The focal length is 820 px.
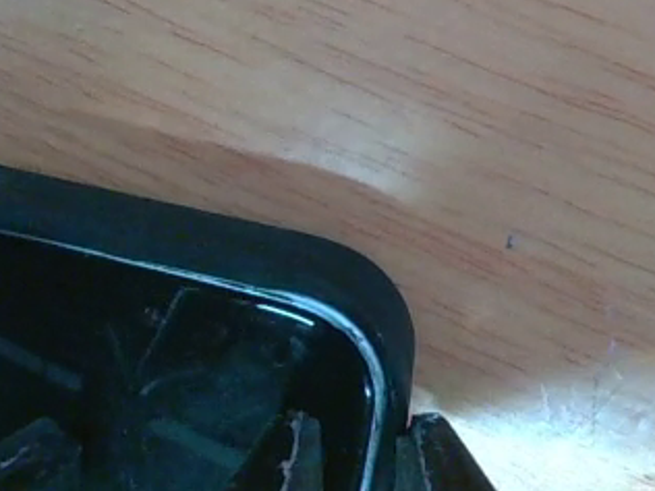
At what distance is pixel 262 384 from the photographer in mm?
88

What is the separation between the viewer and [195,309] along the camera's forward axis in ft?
0.28

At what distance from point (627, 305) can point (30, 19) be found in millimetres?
68

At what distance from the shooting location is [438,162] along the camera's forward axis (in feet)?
0.26

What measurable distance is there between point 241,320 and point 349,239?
1.4 centimetres

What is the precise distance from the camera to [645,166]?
75 millimetres

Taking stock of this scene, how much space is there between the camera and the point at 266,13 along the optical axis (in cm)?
7.7

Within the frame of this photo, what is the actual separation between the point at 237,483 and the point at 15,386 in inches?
1.50

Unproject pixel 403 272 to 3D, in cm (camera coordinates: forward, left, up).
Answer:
(8.7, -0.8, -0.3)

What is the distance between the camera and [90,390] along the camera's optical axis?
9.6 centimetres

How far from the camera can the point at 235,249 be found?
0.09 m

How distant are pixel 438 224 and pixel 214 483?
40 millimetres

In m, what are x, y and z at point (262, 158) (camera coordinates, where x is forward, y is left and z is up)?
(0.085, 0.007, 0.009)

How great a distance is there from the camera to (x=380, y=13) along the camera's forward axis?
0.244 feet

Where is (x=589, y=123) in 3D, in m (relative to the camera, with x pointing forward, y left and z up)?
(0.074, -0.024, 0.011)

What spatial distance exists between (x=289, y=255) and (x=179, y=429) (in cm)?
2.5

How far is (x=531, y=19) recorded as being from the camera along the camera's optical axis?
0.233 ft
